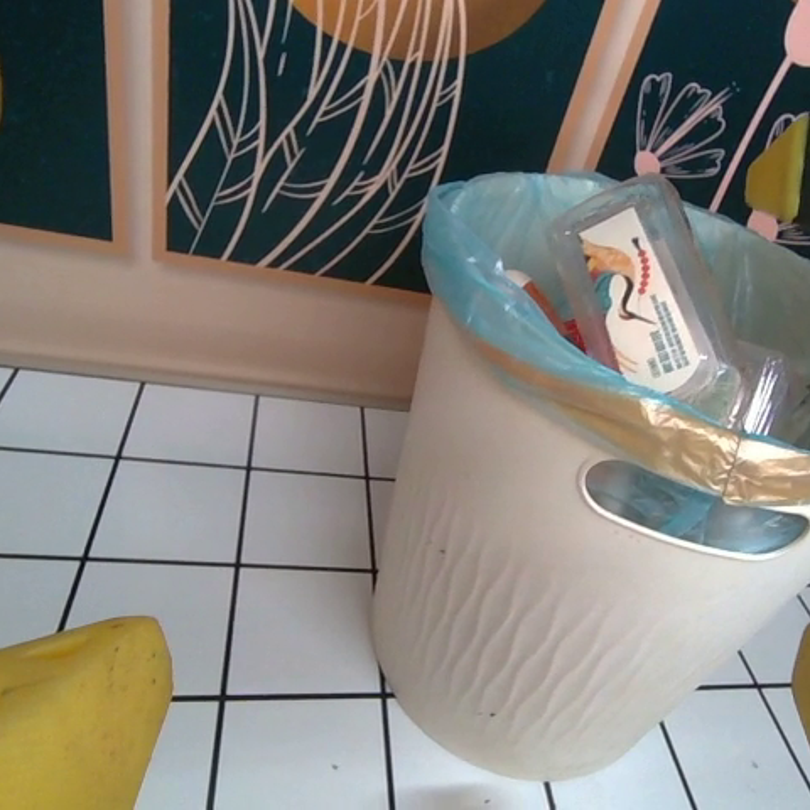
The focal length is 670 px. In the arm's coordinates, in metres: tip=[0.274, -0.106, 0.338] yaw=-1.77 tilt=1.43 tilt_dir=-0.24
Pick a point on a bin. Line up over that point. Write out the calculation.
Bin: pixel (527, 625)
Going straight down, the gripper lands: below the image
Offset right in the image: about 0.074 m
Offset up in the image: about 0.140 m
Image right, in the arm's axes = (cos(yaw), sin(yaw)) = (cos(-1.77), sin(-1.77)) = (-0.198, -0.980)
Image up, in the arm's axes = (-sin(yaw), cos(yaw)) = (0.980, -0.198)
Move = offset right * image right + offset up * image up = 0.074 * (-0.198, -0.980) + 0.140 * (0.980, -0.198) = (0.123, -0.100) m
New position = tip + move = (0.274, -0.106) + (0.123, -0.100) = (0.397, -0.206) m
Distance to move = sqrt(0.123^2 + (-0.100)^2) = 0.159 m
Lined up to begin with (within 0.02 m)? 0.159 >= 0.02, so no
